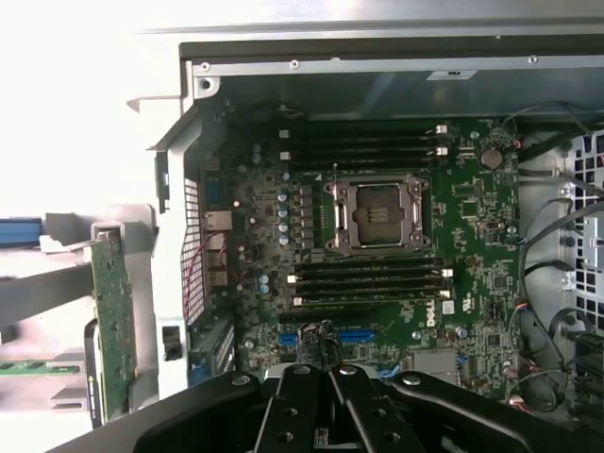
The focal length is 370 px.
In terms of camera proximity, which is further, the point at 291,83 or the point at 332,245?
the point at 332,245

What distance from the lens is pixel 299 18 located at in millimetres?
366

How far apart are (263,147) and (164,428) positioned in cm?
29.8

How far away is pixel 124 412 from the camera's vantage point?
325 millimetres

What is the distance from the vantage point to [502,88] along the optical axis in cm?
27.5

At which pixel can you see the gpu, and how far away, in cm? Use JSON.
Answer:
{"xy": [113, 320], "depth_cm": 31.5}

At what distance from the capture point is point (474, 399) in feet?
0.30

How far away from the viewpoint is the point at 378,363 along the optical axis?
367mm

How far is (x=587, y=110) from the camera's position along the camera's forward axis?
346mm

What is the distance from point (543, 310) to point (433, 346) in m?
0.12

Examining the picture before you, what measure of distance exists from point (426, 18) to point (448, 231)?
0.704ft

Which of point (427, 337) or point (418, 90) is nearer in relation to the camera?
point (418, 90)

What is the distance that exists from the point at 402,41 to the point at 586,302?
32.7 centimetres

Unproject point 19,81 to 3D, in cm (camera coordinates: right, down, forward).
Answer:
(-28.1, -14.9, 36.6)

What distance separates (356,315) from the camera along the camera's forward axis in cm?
36.4

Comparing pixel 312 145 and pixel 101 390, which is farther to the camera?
pixel 312 145

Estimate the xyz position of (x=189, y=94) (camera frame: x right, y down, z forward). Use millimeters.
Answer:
(-63, -76, 207)

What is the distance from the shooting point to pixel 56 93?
36.7cm
